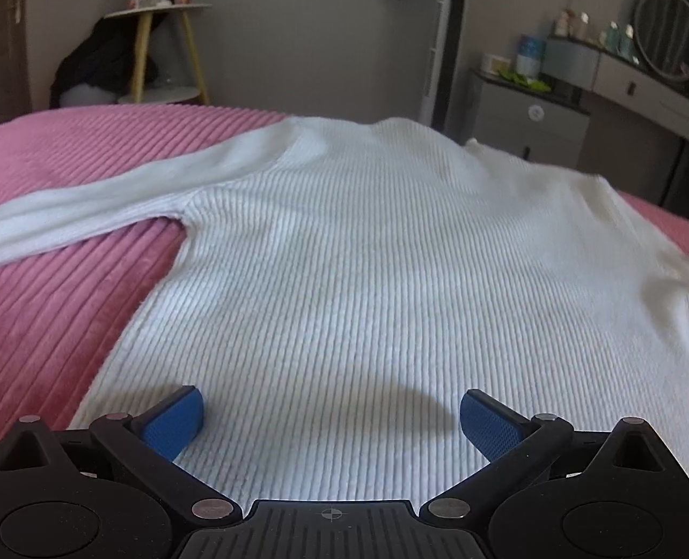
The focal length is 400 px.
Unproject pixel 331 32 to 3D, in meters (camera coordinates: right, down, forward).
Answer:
(-0.049, -1.076, 1.497)

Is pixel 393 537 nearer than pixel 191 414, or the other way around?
pixel 393 537

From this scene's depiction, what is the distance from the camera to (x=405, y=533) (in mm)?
54

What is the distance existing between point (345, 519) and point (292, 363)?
0.427 ft

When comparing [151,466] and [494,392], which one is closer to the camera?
[151,466]

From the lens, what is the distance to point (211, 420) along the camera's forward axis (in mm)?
151

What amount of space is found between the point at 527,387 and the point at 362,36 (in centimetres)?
170.1

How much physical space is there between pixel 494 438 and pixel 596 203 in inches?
14.76

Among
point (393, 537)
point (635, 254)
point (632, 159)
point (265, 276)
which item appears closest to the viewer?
point (393, 537)

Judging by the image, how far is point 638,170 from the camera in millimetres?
1445

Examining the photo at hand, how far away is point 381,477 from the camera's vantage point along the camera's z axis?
0.15 metres

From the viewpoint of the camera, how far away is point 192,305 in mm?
200

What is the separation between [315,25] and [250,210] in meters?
1.60

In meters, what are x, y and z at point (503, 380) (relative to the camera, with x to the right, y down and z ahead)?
(0.084, 0.052, 0.194)

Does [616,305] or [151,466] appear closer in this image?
[151,466]

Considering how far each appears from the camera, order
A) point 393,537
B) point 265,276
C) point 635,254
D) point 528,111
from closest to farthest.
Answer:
1. point 393,537
2. point 265,276
3. point 635,254
4. point 528,111

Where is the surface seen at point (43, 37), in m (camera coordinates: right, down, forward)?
(-1.813, -1.524, 1.578)

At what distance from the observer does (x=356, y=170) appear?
368mm

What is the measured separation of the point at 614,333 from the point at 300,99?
5.780ft

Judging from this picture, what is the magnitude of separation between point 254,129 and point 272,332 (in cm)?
31.2

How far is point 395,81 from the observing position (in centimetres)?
157.9

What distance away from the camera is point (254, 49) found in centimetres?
158.4

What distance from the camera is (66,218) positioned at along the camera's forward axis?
0.27 meters
